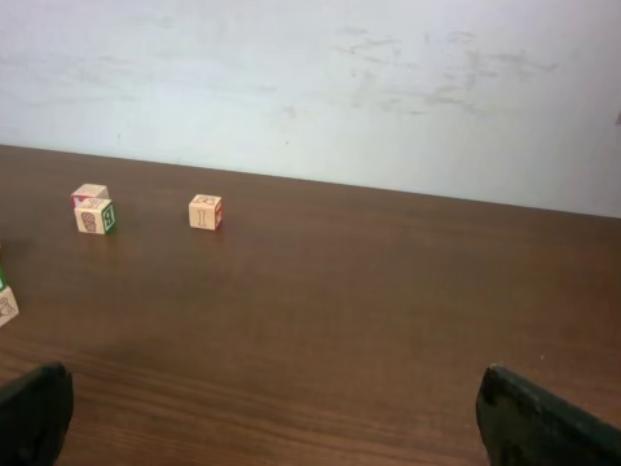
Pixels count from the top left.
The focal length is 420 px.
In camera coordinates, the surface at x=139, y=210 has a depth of 51 centimetres.
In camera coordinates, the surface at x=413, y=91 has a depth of 57 centimetres.
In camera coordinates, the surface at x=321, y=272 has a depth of 43 centimetres.
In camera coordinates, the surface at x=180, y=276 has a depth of 40 centimetres.
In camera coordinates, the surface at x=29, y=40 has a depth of 57 centimetres.
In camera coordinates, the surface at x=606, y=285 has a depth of 47 centimetres.
